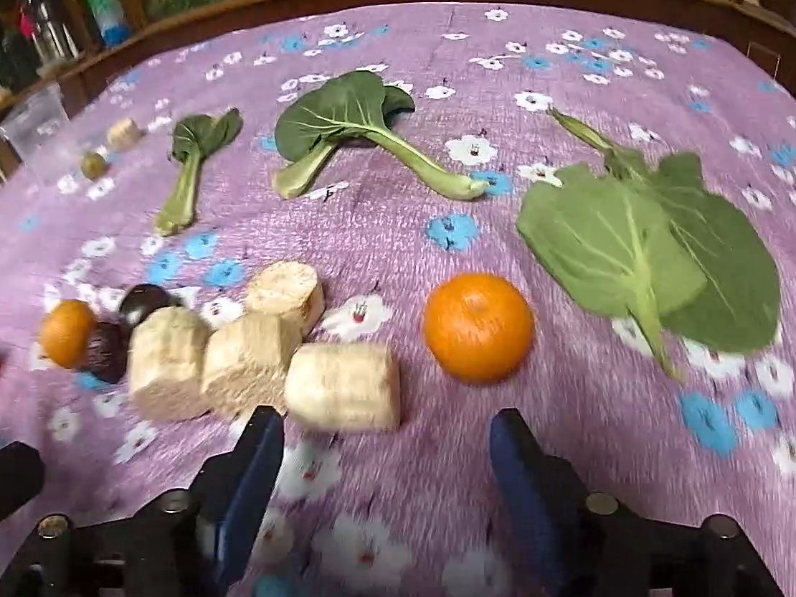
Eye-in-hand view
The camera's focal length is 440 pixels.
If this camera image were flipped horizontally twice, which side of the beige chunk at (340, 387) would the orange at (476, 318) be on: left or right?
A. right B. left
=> A.
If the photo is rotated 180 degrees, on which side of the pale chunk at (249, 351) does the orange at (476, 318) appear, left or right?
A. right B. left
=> B.
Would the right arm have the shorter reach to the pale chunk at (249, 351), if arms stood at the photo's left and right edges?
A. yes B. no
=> B.
